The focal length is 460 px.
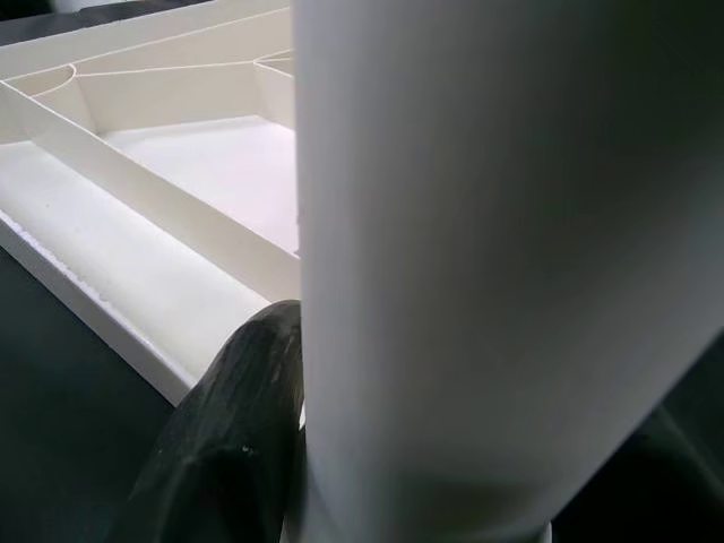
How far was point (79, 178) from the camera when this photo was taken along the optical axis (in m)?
0.217

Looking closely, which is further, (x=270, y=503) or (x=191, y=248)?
(x=191, y=248)

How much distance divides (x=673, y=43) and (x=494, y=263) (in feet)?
0.081

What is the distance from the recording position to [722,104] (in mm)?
41

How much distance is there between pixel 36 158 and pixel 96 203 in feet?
0.196

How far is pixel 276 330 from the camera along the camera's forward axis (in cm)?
7.1

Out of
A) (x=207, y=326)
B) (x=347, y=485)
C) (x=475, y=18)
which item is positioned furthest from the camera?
(x=207, y=326)

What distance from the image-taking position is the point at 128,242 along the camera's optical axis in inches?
7.23

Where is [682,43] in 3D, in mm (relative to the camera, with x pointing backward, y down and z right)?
(-39, -19, 27)

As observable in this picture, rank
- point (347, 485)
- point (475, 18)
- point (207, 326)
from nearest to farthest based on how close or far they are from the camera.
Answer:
point (475, 18) → point (347, 485) → point (207, 326)

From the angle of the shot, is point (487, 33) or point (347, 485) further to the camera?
point (347, 485)

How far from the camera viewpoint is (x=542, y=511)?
0.064m

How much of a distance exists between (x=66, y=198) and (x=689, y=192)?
0.232 meters

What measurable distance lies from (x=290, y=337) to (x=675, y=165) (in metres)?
0.054

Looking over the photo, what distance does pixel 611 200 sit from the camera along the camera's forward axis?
45mm

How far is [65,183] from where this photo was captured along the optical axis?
214 millimetres

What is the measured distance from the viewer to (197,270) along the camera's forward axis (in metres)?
0.170

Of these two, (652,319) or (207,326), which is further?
(207,326)

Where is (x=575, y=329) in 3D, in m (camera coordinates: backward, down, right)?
(-0.054, 0.007, 0.025)

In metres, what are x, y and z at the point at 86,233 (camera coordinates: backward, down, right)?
(-0.187, -0.014, -0.114)

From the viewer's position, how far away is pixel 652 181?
0.145ft

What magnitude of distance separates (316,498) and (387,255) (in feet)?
0.121

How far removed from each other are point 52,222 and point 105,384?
3.79 inches
